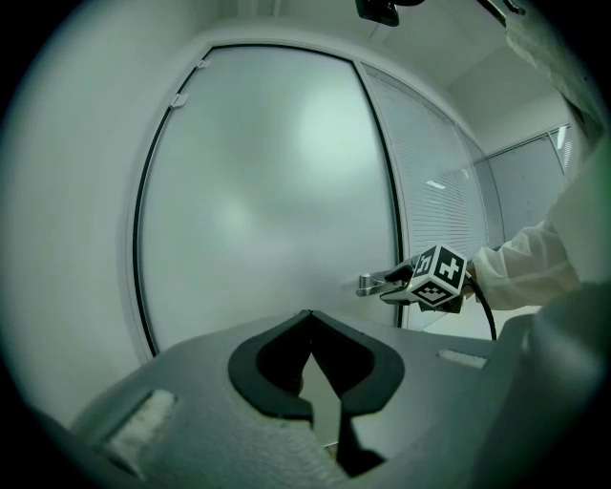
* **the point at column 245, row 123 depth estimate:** 367 millimetres
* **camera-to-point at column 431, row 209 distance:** 533 millimetres
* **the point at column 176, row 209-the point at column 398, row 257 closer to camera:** the point at column 176, row 209
